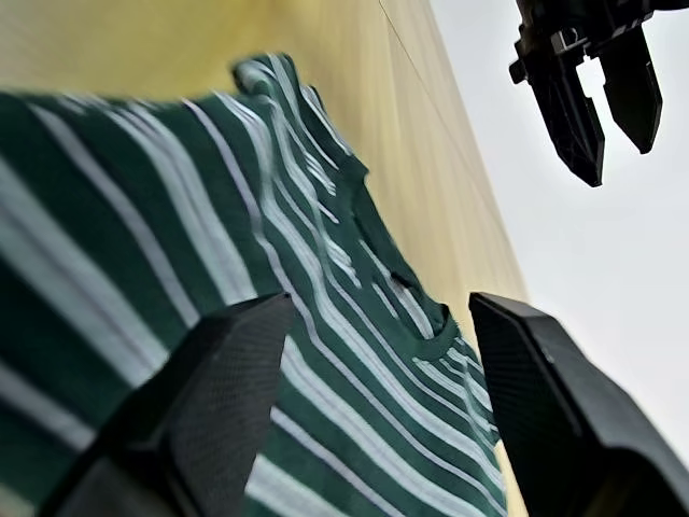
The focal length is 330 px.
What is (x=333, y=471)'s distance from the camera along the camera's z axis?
0.170 meters

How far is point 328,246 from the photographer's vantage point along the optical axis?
0.751 ft

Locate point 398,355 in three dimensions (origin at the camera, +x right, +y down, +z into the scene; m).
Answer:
(0.041, 0.063, 0.258)

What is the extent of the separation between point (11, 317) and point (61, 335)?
14mm

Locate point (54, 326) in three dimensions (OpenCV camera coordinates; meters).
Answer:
(-0.088, 0.015, 0.098)

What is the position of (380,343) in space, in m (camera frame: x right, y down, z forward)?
(0.025, 0.050, 0.244)

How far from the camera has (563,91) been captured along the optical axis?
22.3cm

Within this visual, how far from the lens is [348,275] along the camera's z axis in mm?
238

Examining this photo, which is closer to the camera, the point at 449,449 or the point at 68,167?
the point at 68,167

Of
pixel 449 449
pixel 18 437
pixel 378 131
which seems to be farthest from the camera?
pixel 378 131

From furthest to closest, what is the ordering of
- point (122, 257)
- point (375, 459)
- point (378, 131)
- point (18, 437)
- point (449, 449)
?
point (378, 131), point (449, 449), point (375, 459), point (122, 257), point (18, 437)

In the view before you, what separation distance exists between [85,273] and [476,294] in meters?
0.125

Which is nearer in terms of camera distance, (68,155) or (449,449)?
(68,155)

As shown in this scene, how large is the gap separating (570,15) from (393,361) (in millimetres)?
257

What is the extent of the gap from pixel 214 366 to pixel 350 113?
325 mm

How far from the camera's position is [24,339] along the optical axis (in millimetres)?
90

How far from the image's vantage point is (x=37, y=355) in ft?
0.303

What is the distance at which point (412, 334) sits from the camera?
285 mm

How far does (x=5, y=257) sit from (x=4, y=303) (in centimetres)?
1.3

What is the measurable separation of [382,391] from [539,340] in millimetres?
176

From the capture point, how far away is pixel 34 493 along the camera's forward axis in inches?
3.41

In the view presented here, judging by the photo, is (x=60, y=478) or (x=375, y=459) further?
(x=375, y=459)

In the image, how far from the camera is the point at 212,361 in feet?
0.200
